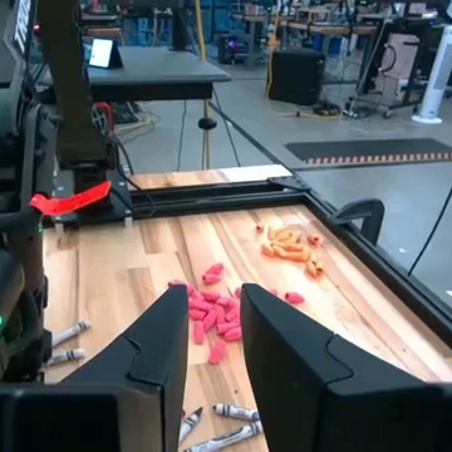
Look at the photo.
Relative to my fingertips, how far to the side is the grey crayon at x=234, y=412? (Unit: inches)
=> right: 1.5 inches
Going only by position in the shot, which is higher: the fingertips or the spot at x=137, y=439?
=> the fingertips
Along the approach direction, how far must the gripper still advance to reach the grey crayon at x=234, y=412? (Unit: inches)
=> 7.1 inches
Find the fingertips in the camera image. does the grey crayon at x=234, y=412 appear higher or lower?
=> lower
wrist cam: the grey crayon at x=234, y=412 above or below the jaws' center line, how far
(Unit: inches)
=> down: 8.7 inches
